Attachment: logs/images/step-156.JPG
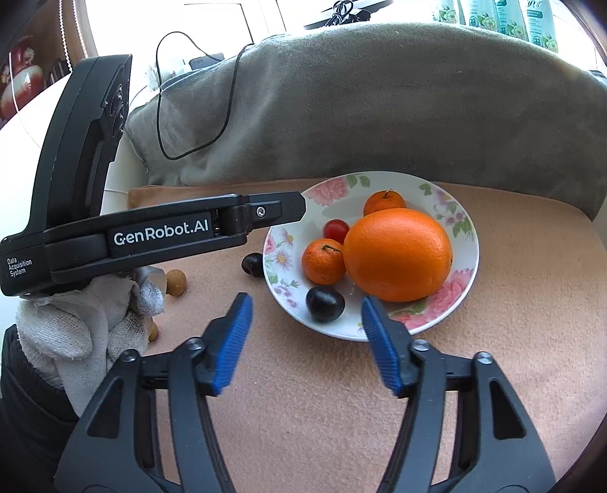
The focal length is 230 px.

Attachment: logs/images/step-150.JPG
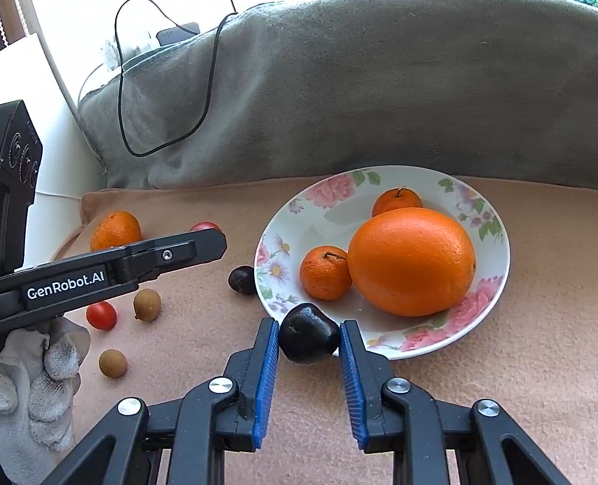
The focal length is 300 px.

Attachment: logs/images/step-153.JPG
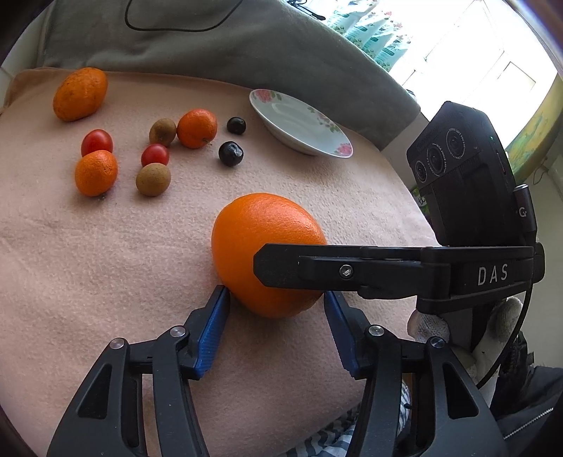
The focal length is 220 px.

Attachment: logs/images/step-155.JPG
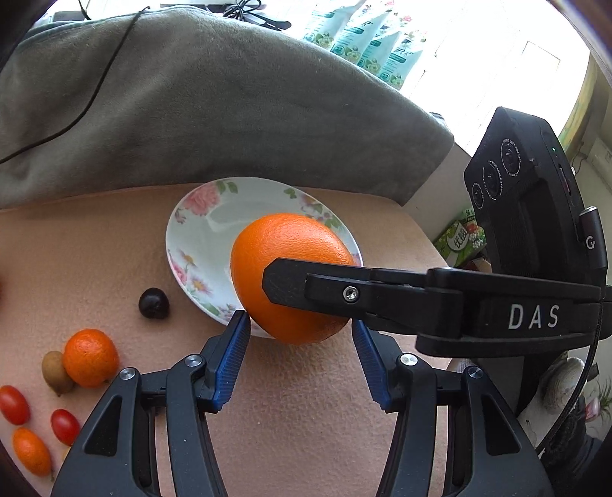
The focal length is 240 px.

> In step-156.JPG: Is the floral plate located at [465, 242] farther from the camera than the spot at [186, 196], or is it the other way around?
spot at [186, 196]
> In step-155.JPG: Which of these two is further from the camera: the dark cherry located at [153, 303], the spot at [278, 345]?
spot at [278, 345]
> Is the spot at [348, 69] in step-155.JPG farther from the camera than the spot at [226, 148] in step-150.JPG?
no
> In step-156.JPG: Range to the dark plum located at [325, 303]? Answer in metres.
0.141
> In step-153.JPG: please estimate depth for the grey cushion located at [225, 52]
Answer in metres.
0.231
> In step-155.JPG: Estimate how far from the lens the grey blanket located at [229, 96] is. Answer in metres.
0.163
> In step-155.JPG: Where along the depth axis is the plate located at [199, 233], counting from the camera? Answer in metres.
0.190
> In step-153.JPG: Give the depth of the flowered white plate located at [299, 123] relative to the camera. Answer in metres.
0.332
